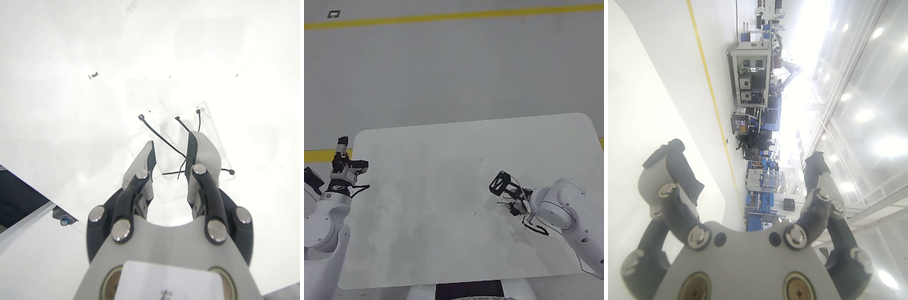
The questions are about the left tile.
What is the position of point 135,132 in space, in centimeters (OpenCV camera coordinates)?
(-1.8, -2.5, 17.8)

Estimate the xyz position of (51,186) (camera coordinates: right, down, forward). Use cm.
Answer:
(-15.3, 5.6, 23.9)

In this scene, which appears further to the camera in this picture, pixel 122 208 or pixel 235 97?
pixel 235 97

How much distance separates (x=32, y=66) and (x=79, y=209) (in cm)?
21.7

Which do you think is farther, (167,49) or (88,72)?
(88,72)

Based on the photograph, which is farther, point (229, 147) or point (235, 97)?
point (229, 147)

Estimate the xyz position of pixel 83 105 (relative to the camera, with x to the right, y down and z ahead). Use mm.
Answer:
(-84, -59, 178)

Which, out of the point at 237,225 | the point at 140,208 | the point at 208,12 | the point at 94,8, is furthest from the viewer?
the point at 94,8

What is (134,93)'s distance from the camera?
15.9 centimetres

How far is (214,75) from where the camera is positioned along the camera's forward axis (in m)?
0.132

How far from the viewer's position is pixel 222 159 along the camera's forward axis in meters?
0.168

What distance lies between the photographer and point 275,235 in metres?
0.200

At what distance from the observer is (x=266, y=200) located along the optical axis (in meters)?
0.180

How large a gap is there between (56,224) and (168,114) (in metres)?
1.511

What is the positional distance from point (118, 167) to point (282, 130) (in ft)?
0.765

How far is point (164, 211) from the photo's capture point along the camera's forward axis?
0.221m

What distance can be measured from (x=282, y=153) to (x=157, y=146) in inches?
6.96

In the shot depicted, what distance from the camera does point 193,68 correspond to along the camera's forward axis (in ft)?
0.441

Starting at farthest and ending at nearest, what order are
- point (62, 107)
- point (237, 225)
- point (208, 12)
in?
point (62, 107), point (208, 12), point (237, 225)

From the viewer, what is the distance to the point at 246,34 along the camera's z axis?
112 millimetres

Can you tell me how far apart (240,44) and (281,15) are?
4.6 cm

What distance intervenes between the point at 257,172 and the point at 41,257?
189.1cm

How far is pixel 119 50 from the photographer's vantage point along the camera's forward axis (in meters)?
0.144
